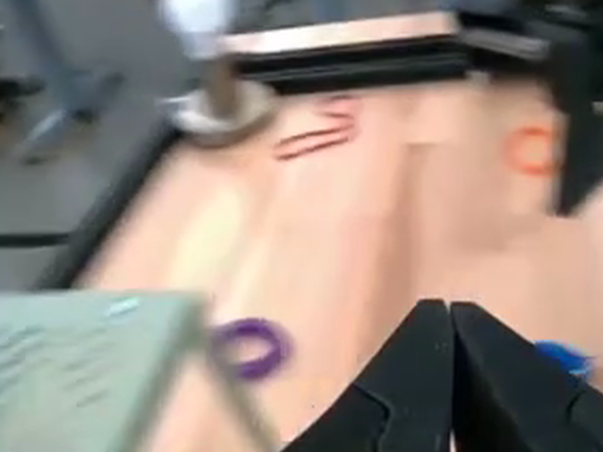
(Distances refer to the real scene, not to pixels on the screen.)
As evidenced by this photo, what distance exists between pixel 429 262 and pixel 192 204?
0.785 feet

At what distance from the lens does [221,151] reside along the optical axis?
0.69 m

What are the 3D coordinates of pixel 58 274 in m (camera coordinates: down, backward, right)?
(0.038, -0.569, -0.189)

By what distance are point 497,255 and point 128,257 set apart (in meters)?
0.30

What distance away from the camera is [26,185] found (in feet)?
8.54

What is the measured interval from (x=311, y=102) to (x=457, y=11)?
39.0cm

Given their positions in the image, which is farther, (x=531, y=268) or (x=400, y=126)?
(x=400, y=126)

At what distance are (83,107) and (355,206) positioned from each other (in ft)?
8.52

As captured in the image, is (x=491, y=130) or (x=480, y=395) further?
(x=491, y=130)

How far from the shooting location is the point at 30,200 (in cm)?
251.1

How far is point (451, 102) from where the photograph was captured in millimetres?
654

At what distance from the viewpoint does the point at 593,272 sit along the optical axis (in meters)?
0.43

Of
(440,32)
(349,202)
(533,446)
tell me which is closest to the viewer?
(533,446)

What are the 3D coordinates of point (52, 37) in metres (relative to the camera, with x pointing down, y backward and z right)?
(-0.746, -2.832, -0.970)

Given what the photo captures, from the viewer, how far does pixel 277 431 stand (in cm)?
40.8

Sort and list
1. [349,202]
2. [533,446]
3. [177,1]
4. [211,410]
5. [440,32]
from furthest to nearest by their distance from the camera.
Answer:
[440,32], [177,1], [349,202], [211,410], [533,446]

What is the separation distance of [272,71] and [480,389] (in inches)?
28.45

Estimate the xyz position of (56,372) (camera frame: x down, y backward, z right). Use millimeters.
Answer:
(54, -269, -90)

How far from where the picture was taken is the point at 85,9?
3967mm

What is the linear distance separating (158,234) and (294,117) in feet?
0.63

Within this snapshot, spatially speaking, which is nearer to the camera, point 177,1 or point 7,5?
point 177,1

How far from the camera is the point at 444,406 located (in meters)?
0.07

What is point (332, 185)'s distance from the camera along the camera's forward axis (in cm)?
59.6
